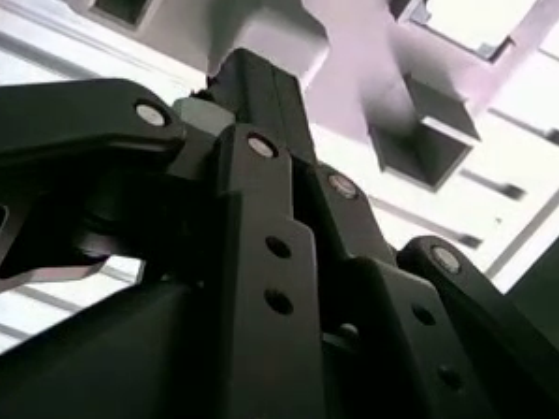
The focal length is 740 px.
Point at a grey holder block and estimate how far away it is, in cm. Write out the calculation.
Position in the image: (425, 156)
Opposite edges: (398, 175), (451, 96)
Apparent size = √((451 − 398)² + (175 − 96)²) = 95 px
True size ≈ 4.9 cm
Distance from the camera = focal length × true size / apparent size = 740 × 4.9 / 95 = 38.2 cm
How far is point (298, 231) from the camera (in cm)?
10.2
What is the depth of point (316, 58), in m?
0.22
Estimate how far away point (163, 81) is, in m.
0.39
